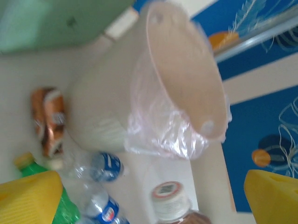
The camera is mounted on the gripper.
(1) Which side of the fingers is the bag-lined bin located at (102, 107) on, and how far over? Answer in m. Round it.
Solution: I'd say 0.08 metres to the left.
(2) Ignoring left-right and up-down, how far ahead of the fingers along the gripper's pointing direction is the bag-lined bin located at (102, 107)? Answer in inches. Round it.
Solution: About 9 inches, forward only.
